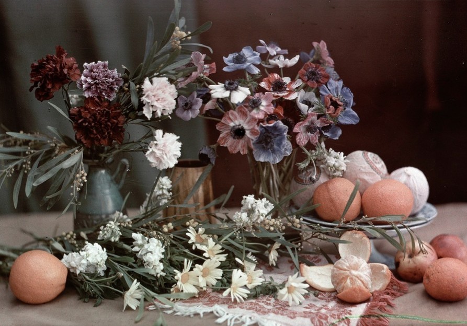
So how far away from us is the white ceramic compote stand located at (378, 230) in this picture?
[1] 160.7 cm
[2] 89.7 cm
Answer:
2
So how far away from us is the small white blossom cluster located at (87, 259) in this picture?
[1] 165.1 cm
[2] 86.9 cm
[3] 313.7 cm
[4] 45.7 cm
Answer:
2
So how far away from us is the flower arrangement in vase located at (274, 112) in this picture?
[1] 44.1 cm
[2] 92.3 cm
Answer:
2
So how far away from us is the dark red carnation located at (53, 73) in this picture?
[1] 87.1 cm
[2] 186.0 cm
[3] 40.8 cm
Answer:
1
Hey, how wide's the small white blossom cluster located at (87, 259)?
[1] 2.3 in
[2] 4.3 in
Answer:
1
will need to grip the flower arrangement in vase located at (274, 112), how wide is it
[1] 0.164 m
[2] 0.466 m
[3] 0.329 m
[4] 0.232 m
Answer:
4
